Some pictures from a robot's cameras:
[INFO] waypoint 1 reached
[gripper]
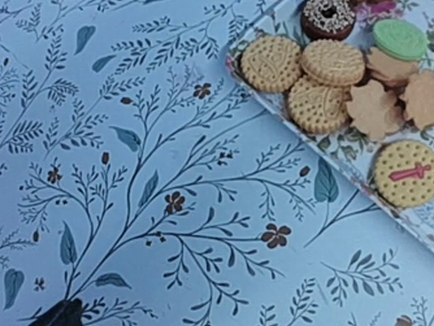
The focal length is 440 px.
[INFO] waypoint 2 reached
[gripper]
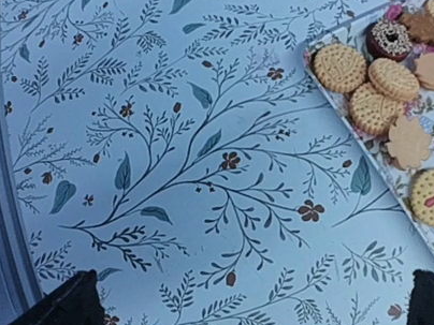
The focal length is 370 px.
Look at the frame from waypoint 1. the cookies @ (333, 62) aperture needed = 0.046m.
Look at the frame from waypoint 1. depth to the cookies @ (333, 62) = 0.314m.
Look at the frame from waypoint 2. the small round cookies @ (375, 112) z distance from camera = 0.292m.
